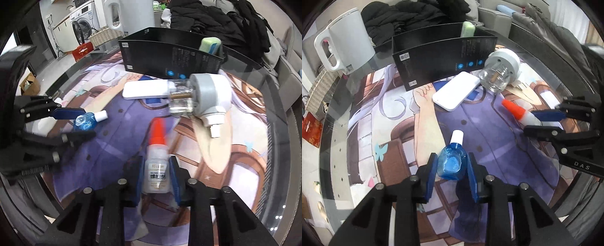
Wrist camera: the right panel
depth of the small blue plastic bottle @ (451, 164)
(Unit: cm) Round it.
10 centimeters
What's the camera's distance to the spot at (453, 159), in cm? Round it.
11 centimeters
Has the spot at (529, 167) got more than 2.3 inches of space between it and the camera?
yes
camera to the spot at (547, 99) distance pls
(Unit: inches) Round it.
7 inches
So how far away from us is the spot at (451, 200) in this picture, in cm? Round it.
11 centimeters
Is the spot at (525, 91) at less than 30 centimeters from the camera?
yes
